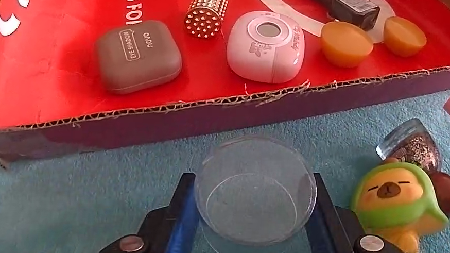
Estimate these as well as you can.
- grip width for the white oval case at pixel (x=266, y=54) (cm): 4.5
- closest between the cardboard tray and the grey eyeshadow case at pixel (x=139, y=63): cardboard tray
- the studded gold cylinder/the black bottle at pixel (x=342, y=0) closer to camera: studded gold cylinder
- the glitter bottle at pixel (x=414, y=147) range from camera (cm): 14.6
